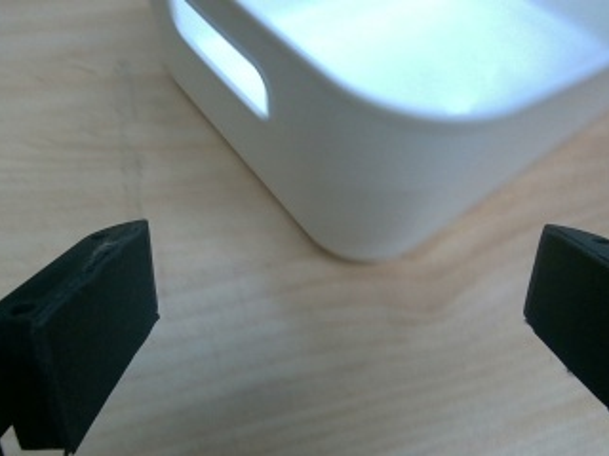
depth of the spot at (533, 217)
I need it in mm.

203 mm

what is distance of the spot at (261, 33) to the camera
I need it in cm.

12.3 cm

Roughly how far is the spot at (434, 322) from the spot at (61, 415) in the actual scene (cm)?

14.3 cm

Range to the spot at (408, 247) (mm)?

186 mm

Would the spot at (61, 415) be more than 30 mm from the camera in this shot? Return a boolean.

True

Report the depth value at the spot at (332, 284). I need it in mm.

179 mm

